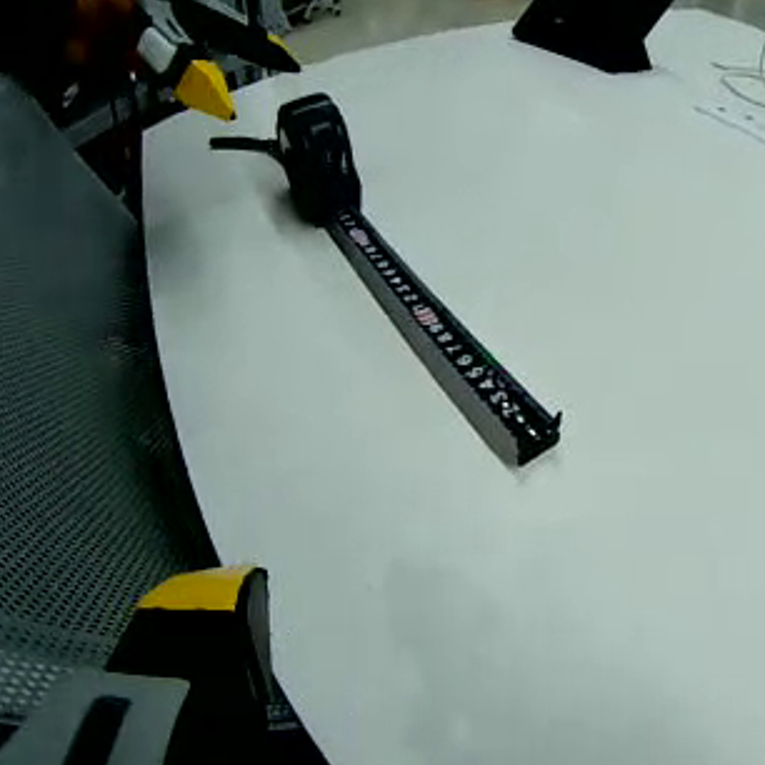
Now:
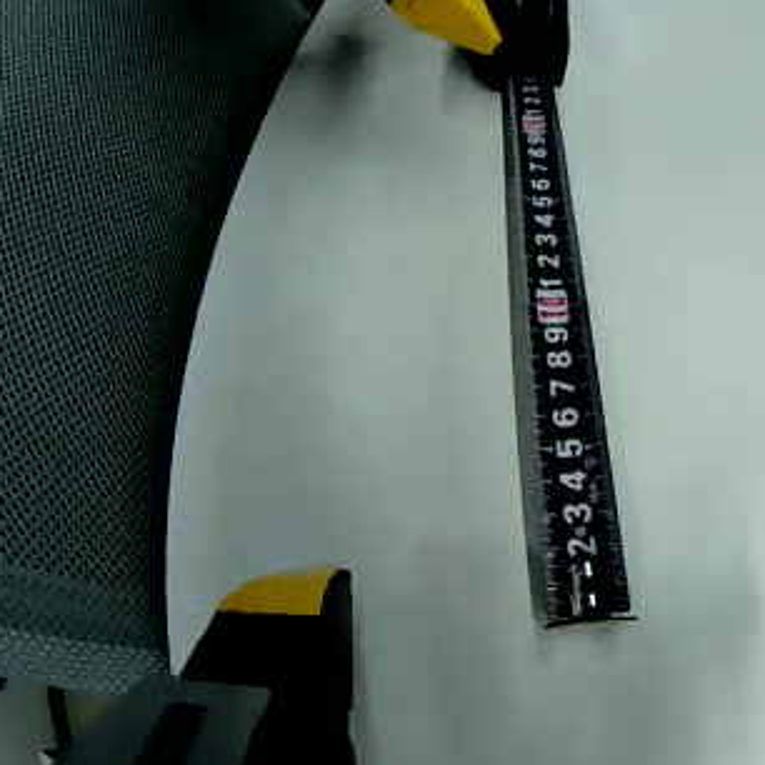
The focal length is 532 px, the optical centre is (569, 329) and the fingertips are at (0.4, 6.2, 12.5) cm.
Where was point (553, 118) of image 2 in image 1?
[369, 229]
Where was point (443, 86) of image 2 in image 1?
[279, 231]
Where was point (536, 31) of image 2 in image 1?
[316, 175]
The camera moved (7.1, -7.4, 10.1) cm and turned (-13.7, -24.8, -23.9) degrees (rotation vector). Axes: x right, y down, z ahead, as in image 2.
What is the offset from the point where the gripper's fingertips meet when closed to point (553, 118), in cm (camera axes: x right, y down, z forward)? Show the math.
In image 1: (369, 229)
Lens distortion: too large to triangulate
Depth ~ 22.8 cm
Right of the camera ~ -0.7 cm
Down from the camera ~ -9.5 cm
Offset = (right, down, depth) - fingertips = (-0.7, -9.5, 22.8) - (0.4, 6.2, 12.5) = (-1.1, -15.7, 10.3) cm
Between the fingers? no
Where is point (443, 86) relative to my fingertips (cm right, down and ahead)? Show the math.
In image 1: (279, 231)
Lens distortion: too large to triangulate
Depth ~ 26.3 cm
Right of the camera ~ -6.9 cm
Down from the camera ~ -13.3 cm
Offset = (right, down, depth) - fingertips = (-6.9, -13.3, 26.3) - (0.4, 6.2, 12.5) = (-7.3, -19.5, 13.8) cm
Between the fingers? no
